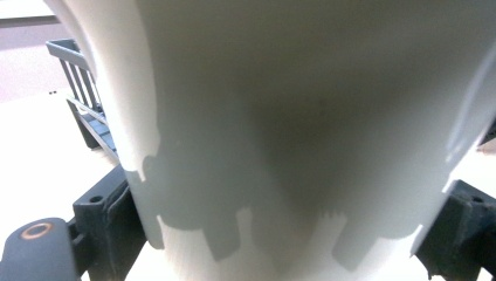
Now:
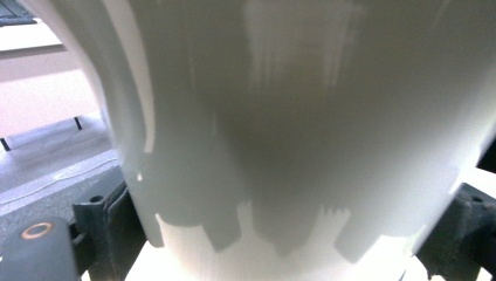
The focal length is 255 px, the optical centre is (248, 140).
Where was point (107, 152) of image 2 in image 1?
hidden
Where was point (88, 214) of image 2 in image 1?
on the gripper
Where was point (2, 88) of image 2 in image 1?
out of view
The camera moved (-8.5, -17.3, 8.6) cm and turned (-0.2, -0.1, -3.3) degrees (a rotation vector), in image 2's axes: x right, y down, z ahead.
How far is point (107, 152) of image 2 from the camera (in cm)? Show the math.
In image 1: hidden, so can't triangulate
Estimated depth ~ 161.9 cm
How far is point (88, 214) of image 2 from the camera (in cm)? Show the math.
In image 1: it moves with the camera, so can't triangulate
Estimated depth ~ 6.2 cm
